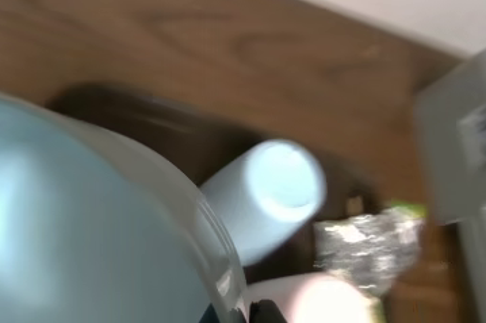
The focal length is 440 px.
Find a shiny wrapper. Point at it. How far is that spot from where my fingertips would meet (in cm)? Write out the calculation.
Where the fingertips would meet: at (238, 322), depth ≈ 9.5 cm
Shiny wrapper: at (367, 245), depth ≈ 35.6 cm
Forward = object depth − fingertip depth = 35.6 − 9.5 = 26.1 cm
Right of the fingertips ≈ 10.2 cm
Down from the fingertips ≈ 3.0 cm
Total distance = √(forward² + right² + down²) = √(26.1² + 10.2² + 3.0²) = 28.2 cm
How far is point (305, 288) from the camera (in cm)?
25.7
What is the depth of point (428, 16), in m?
0.548
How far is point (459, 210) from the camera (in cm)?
43.0
